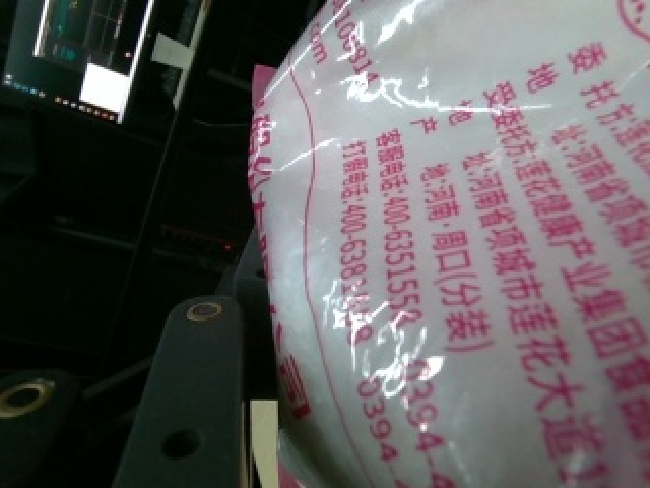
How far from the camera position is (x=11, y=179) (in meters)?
1.949

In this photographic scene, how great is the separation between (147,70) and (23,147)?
776 mm

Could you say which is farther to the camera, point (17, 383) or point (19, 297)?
point (19, 297)

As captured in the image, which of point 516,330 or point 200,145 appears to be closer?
point 516,330

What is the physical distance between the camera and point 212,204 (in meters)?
1.807

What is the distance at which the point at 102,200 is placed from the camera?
186.3 cm

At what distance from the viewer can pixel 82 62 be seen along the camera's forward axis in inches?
60.74

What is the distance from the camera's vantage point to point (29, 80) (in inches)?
60.26

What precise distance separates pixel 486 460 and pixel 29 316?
6.180 feet

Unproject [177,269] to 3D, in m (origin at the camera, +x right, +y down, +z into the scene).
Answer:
(-0.532, 0.092, 1.609)

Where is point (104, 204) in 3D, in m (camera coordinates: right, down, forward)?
(-0.925, -0.167, 1.870)

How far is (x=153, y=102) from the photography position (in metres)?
1.620

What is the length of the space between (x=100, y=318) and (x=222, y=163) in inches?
29.16

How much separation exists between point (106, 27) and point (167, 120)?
1.167 feet

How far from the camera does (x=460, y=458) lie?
0.052 meters

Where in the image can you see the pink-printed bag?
(533, 253)

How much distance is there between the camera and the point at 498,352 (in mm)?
54
